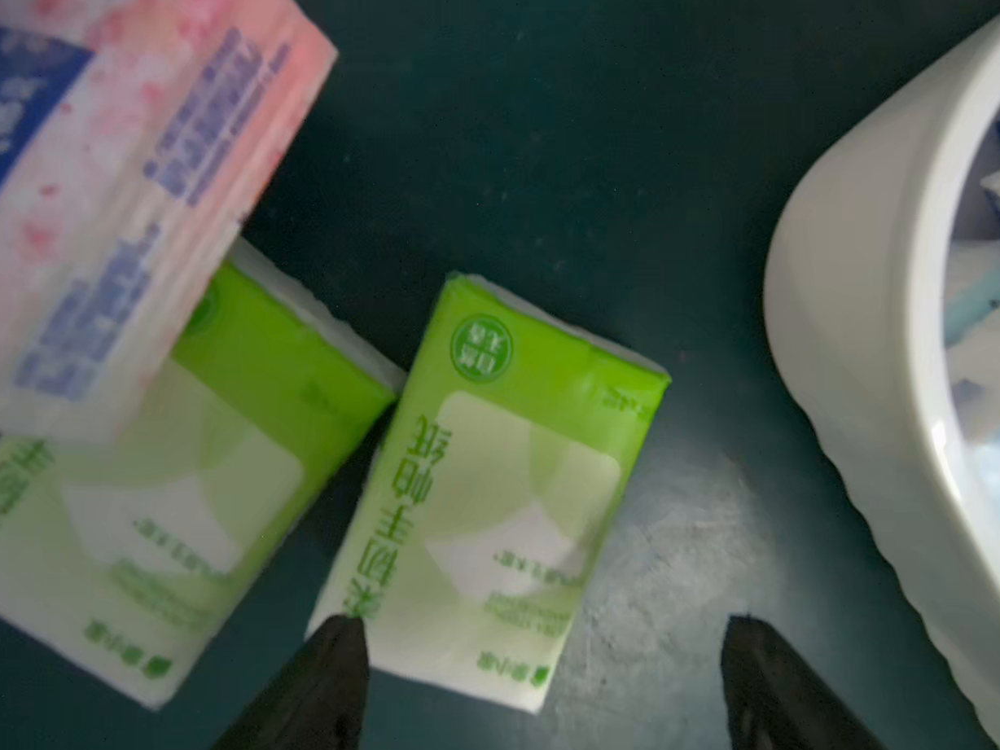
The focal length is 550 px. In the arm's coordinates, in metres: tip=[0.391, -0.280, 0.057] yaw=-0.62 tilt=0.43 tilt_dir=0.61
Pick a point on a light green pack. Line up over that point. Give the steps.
Light green pack: pixel (500, 493)
Going straight down, the gripper lands at: (536, 600)
Error right in the picture ≈ -0.008 m
Error up in the picture ≈ 0.021 m
Picture right, in the arm's axes = (cos(yaw), sin(yaw)) = (cos(-0.62), sin(-0.62)) = (0.814, -0.581)
Picture up, in the arm's axes = (-sin(yaw), cos(yaw)) = (0.581, 0.814)
Move = error right × picture right + error up × picture up = -0.008 × (0.814, -0.581) + 0.021 × (0.581, 0.814) = (0.006, 0.022) m
New position = tip + move = (0.391, -0.280) + (0.006, 0.022) = (0.397, -0.258) m
Distance to move = √(0.006² + 0.022²) = 0.023 m
Lined up before the move (within 0.02 m)? 0.023 ≥ 0.02, so no
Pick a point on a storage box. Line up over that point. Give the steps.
Storage box: pixel (866, 392)
Going straight down, the gripper lands at: (536, 600)
Error right in the picture ≈ 0.050 m
Error up in the picture ≈ 0.043 m
Picture right, in the arm's axes = (cos(yaw), sin(yaw)) = (cos(-0.62), sin(-0.62)) = (0.814, -0.581)
Picture up, in the arm's axes = (-sin(yaw), cos(yaw)) = (0.581, 0.814)
Move = error right × picture right + error up × picture up = 0.050 × (0.814, -0.581) + 0.043 × (0.581, 0.814) = (0.066, 0.006) m
New position = tip + move = (0.391, -0.280) + (0.066, 0.006) = (0.457, -0.274) m
Distance to move = √(0.066² + 0.006²) = 0.066 m
Lined up before the move (within 0.02 m)? 0.066 ≥ 0.02, so no
